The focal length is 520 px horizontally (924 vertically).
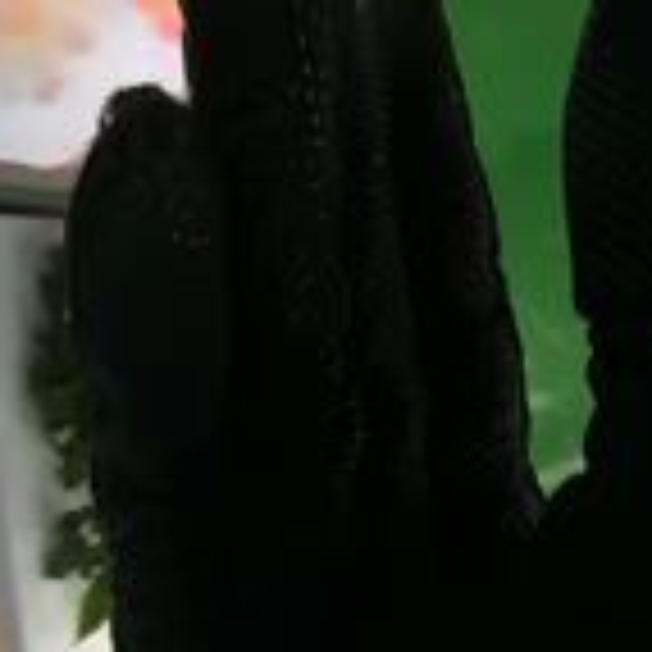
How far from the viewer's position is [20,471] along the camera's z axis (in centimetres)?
288.3

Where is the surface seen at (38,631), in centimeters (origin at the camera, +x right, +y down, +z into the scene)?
(-153.8, 92.0, 290.1)

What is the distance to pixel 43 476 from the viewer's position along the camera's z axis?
9.757 feet

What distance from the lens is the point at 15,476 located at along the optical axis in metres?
2.860

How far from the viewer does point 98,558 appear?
306.0 centimetres

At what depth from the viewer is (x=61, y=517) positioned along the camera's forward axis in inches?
119.66

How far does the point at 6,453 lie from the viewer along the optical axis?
2.828 meters

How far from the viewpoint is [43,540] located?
2.950m

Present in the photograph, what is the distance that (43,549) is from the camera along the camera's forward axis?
2.946 m

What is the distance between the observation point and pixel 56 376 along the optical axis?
3022mm
